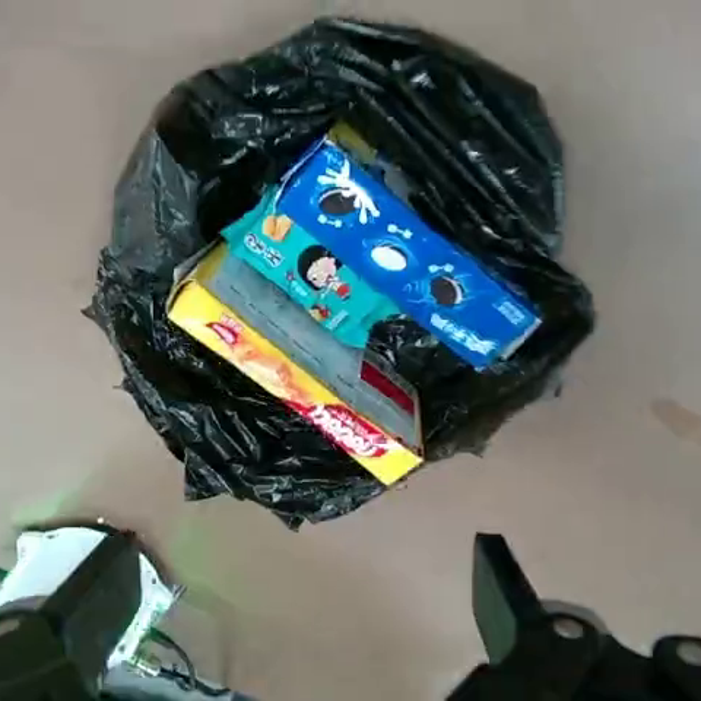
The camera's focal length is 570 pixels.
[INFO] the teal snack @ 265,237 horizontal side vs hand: left
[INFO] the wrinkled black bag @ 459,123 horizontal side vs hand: right
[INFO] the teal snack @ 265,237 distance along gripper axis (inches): 9.2
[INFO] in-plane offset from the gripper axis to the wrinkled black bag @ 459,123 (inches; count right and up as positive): [2.9, 6.4]
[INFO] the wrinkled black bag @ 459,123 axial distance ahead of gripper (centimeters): 19.3
